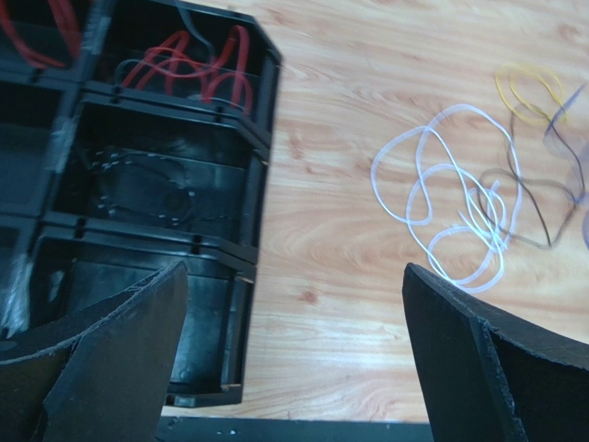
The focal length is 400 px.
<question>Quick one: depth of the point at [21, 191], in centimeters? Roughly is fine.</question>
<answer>38</answer>
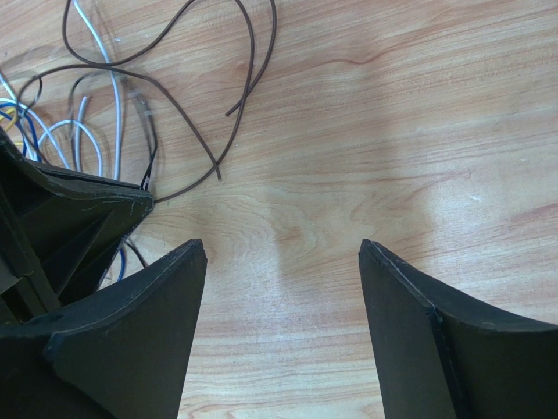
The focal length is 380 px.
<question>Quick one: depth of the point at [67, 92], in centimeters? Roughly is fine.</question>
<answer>23</answer>
